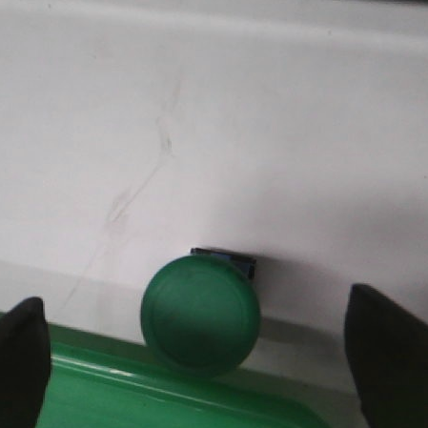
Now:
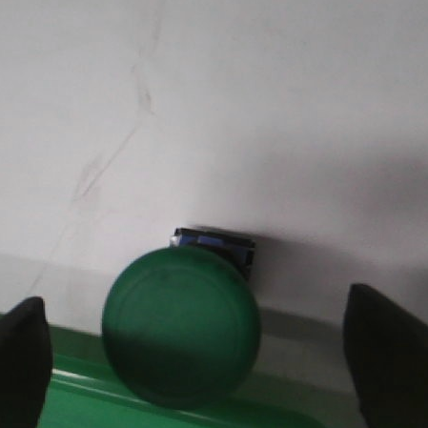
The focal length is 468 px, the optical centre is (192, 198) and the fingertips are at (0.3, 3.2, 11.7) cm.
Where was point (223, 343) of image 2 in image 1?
[232, 326]
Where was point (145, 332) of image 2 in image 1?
[173, 317]
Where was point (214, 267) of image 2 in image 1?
[225, 269]
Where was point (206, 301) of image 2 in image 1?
[220, 294]
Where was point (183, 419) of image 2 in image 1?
[195, 405]
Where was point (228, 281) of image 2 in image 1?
[236, 279]
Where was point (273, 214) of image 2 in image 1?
[271, 238]
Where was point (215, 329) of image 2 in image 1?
[226, 315]
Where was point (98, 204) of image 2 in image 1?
[126, 228]
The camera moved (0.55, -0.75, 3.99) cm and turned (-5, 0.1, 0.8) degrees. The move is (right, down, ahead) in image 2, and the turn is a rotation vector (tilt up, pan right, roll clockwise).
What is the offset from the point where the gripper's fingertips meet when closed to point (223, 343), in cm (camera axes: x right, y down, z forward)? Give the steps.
Match in image 1: (232, 326)
Lens distortion: small
Corrected for the turn = (232, 326) rotated by (5, -0.1, -0.8) degrees = (232, 282)
Disparity in y = 282 - 343 = -61 px
Pixels from centre = 282 - 198 = 84 px
Depth = (focal length * move down - pixels from centre * move ahead) / disparity = (468 * (-0.75) - 84 * 3.99) / (-61) = (-351 - 335.16) / (-61) = -686.16 / (-61) = 11.2 cm
Right of the camera = (x - centre x) * depth / focal length = (223 - 192) * 11.2 / 468 = 0.7 cm
Down from the camera = (y - centre y) * depth / focal length = (343 - 198) * 11.2 / 468 = 3.5 cm
From the fingertips = (right, down, depth) - fingertips = (0.7, 3.5, 11.2) - (0.3, 3.2, 11.7) = (0.4, 0.3, -0.5) cm
Between the fingers? yes
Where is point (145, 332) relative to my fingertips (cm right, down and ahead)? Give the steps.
Match in image 1: (173, 317)
Lens distortion: small
Corrected for the turn = (173, 317) rotated by (5, -0.1, -0.8) degrees = (174, 275)
Disparity in y = 275 - 332 = -57 px
Pixels from centre = 275 - 198 = 77 px
Depth = (focal length * move down - pixels from centre * move ahead) / disparity = (468 * (-0.75) - 77 * 3.99) / (-57) = (-351 - 307.23) / (-57) = -658.23 / (-57) = 11.5 cm
Right of the camera = (x - centre x) * depth / focal length = (145 - 192) * 11.5 / 468 = -1.2 cm
Down from the camera = (y - centre y) * depth / focal length = (332 - 198) * 11.5 / 468 = 3.3 cm
From the fingertips = (right, down, depth) - fingertips = (-1.2, 3.3, 11.5) - (0.3, 3.2, 11.7) = (-1.5, 0.1, -0.2) cm
Between the fingers? yes
